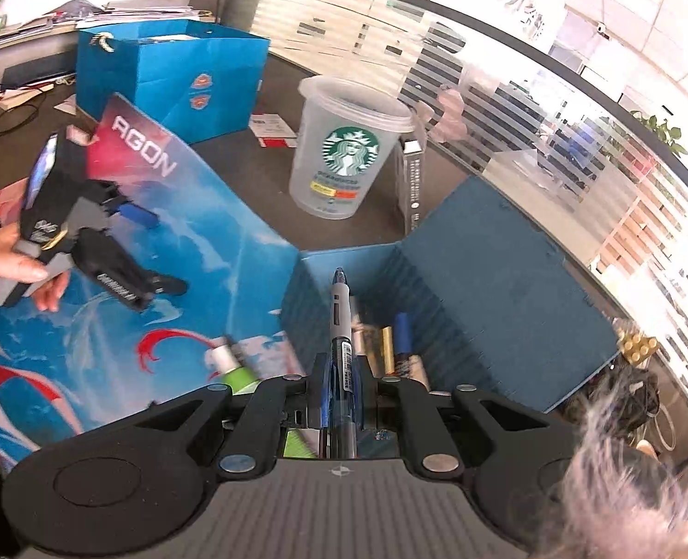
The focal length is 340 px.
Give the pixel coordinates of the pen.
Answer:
(340, 344)

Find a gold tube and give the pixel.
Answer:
(386, 349)

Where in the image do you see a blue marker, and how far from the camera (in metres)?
(403, 333), 0.312 metres

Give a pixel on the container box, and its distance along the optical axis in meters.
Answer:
[503,326], 0.264 meters

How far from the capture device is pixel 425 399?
0.272 ft

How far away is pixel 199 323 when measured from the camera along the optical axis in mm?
312

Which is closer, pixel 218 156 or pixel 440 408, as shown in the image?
pixel 440 408

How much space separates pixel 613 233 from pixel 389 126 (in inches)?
13.60

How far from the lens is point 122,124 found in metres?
0.39

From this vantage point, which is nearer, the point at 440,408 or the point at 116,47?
the point at 440,408

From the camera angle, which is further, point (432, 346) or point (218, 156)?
point (218, 156)

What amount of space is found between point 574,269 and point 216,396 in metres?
0.51

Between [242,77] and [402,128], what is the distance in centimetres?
33.2

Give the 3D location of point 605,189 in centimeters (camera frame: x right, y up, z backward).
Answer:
(36.0, 12.5, -36.3)

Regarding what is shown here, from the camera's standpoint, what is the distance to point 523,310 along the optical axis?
0.26 meters

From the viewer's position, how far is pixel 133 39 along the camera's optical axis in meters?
0.47

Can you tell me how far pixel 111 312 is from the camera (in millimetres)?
281

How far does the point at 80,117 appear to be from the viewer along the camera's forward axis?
1.526ft

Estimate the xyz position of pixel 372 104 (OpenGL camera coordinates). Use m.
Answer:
(0.041, 0.253, -0.452)

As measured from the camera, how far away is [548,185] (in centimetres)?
42.0

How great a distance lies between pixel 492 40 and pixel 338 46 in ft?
1.02
